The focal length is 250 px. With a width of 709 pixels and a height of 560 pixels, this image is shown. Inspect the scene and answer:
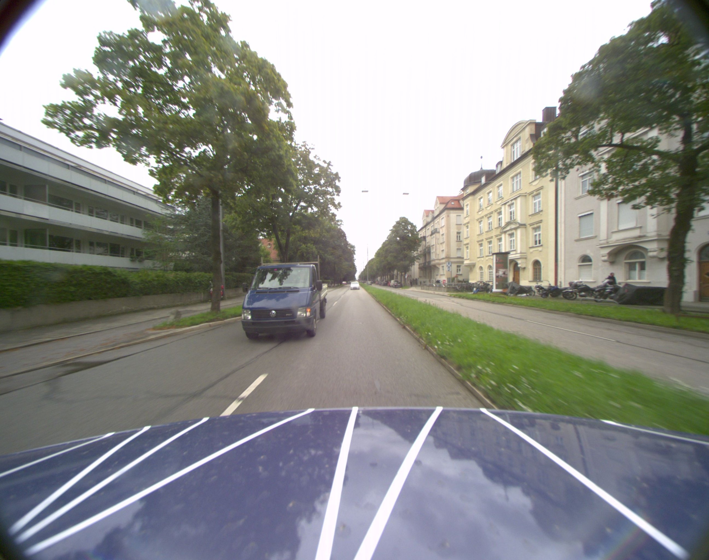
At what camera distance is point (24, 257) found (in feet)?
46.5

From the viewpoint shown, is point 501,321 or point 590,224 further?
point 590,224

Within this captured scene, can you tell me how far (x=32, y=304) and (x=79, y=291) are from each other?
4.53 feet

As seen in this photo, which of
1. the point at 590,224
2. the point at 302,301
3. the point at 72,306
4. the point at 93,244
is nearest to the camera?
the point at 302,301

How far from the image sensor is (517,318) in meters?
10.8

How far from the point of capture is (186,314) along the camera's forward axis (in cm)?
1203

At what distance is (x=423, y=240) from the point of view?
228ft

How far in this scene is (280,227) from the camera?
22.4m

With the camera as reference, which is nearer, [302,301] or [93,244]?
[302,301]

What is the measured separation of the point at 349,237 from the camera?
76738mm

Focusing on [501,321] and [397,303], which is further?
[397,303]

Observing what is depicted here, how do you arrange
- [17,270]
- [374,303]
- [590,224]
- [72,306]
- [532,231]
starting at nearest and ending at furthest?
[17,270]
[72,306]
[374,303]
[590,224]
[532,231]

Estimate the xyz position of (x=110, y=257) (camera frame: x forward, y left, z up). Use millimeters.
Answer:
(20630, 20368, 2108)

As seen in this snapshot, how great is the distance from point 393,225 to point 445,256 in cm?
1591

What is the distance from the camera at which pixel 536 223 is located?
87.7 feet

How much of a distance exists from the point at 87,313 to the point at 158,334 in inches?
182

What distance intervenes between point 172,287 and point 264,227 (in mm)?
7601

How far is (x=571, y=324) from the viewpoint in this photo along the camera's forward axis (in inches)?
372

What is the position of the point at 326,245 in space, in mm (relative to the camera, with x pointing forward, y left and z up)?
(63853, 7522, 9597)

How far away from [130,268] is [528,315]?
94.2 ft

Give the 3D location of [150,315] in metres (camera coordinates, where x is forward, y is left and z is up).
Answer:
(11.54, 9.53, -1.52)

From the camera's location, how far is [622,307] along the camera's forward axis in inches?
545

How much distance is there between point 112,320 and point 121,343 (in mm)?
4428
